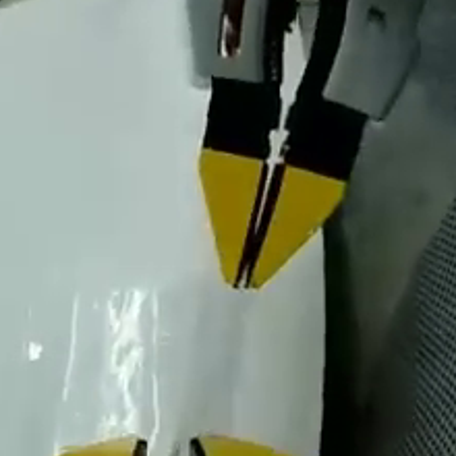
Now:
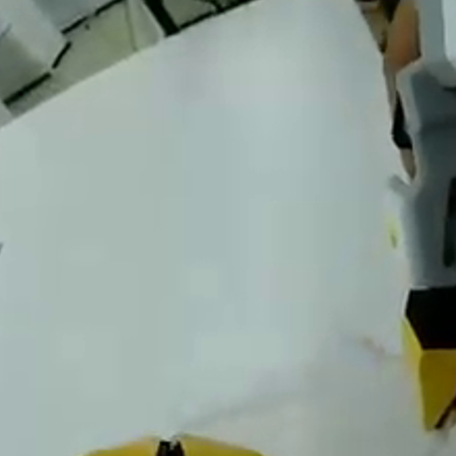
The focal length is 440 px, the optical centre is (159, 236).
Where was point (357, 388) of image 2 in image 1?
[205, 303]
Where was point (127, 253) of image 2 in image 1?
[3, 157]
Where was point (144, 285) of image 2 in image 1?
[11, 186]
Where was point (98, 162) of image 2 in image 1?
out of view
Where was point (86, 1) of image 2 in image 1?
out of view
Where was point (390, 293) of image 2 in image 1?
hidden
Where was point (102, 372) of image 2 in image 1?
out of view
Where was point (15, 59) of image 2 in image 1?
out of view
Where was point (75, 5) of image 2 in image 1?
out of view
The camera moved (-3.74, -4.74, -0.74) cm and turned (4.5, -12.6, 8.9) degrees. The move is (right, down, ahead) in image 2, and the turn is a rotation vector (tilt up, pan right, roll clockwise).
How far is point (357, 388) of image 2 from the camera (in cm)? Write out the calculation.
In image 1: (205, 303)
Lens distortion: too large to triangulate
Depth by eye ≈ 25.2 cm
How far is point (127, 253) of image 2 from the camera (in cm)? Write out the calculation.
In image 1: (3, 157)
Lens distortion: too large to triangulate
Depth by eye ≈ 46.7 cm
